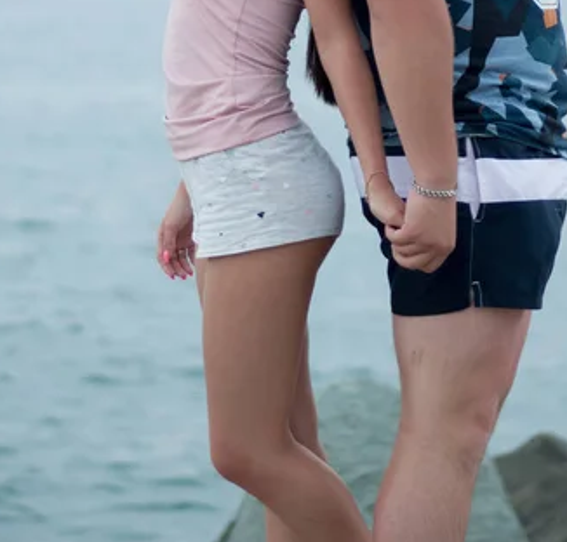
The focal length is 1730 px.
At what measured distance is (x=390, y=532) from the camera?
290 cm

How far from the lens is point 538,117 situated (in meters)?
2.90

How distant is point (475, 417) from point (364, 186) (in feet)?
1.43

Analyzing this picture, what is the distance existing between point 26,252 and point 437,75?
17.8 meters

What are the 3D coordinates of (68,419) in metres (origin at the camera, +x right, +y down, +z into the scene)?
(-1.60, 1.11, 12.93)

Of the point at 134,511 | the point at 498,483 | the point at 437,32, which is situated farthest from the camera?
the point at 134,511

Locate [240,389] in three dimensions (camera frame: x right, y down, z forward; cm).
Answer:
(-7, 21, 298)

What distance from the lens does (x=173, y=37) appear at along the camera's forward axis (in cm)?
302

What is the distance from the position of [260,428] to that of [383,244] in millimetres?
386

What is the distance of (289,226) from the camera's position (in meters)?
2.95

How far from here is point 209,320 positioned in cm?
301

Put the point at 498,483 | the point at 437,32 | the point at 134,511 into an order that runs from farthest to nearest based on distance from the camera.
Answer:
1. the point at 134,511
2. the point at 498,483
3. the point at 437,32

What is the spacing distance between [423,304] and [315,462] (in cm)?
39

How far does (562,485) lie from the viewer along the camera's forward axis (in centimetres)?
595

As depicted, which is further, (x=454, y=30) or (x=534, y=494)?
(x=534, y=494)

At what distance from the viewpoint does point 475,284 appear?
2861 mm

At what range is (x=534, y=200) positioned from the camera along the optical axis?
113 inches

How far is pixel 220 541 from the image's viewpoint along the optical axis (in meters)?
6.68

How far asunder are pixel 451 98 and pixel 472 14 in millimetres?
167

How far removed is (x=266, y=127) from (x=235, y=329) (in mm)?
349

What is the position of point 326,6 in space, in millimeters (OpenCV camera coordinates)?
(70, -434, 2848)

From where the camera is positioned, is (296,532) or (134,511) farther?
(134,511)

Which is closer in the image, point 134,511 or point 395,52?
point 395,52
